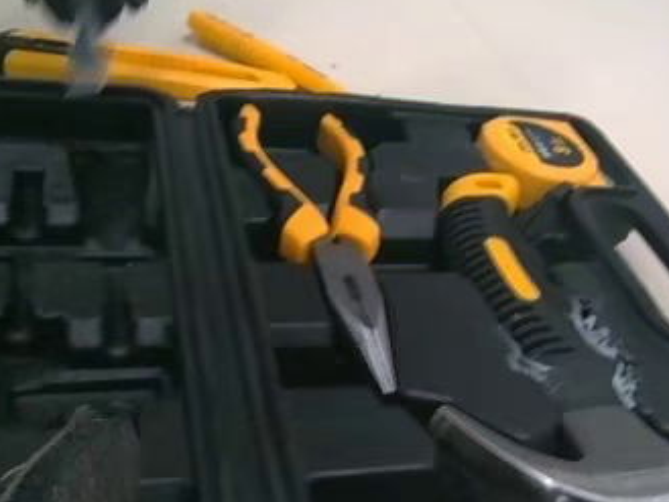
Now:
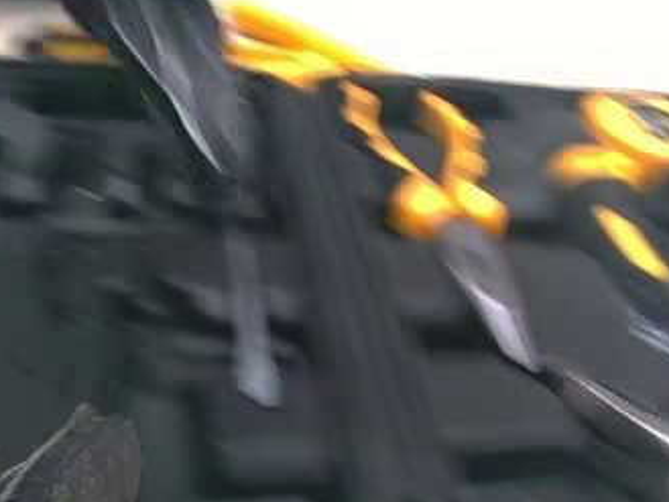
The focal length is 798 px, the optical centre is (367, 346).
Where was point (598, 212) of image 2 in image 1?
[478, 234]
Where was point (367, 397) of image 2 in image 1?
[230, 429]
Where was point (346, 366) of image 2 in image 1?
[212, 398]
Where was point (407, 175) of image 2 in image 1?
[288, 196]
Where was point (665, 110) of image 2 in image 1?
[557, 131]
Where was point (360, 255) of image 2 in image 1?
[236, 281]
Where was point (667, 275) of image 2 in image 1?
[542, 299]
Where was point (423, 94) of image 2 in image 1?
[322, 113]
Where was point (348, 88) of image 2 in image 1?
[239, 106]
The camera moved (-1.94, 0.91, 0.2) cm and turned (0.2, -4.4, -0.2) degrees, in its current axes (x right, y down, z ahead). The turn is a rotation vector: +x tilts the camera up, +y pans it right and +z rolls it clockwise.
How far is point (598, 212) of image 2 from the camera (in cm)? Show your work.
In image 1: (478, 234)
Lens distortion: small
Corrected for the turn = (478, 234) rotated by (-0.2, 4.4, 0.2) degrees = (542, 236)
Parallax in x = 542 − 598 = -56 px
Pixels from centre = 542 − 367 = 175 px
Depth = (focal length × move right − pixels from centre × move ahead) / parallax = (798 × (-1.94) − 175 × 0.2) / (-56) = (-1548.12 − 35) / (-56) = -1583.12 / (-56) = 28.3 cm
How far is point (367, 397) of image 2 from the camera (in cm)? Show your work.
In image 1: (230, 429)
Lens distortion: small
Corrected for the turn = (230, 429) rotated by (-0.2, 4.4, 0.2) degrees = (292, 431)
Parallax in x = 292 − 367 = -75 px
Pixels from centre = 292 − 367 = -75 px
Depth = (focal length × move right − pixels from centre × move ahead) / parallax = (798 × (-1.94) − (-75) × 0.2) / (-75) = (-1548.12 − (-15)) / (-75) = -1533.12 / (-75) = 20.4 cm
